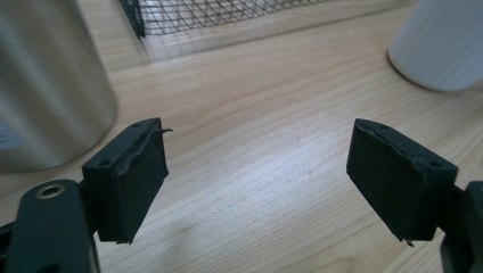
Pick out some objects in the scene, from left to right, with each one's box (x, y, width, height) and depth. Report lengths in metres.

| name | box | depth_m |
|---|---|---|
| silver metal container | [0, 0, 116, 173] | 0.119 |
| white cup | [388, 0, 95, 91] | 0.206 |

